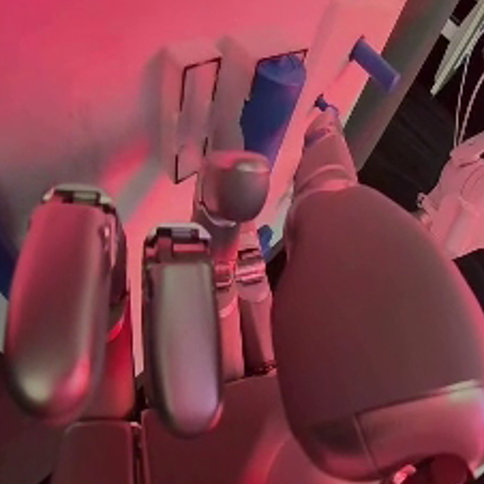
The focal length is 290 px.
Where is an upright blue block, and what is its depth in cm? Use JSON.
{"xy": [273, 106], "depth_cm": 13.5}
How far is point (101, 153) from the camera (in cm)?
10.4
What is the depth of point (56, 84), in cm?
7.3
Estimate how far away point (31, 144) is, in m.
0.075
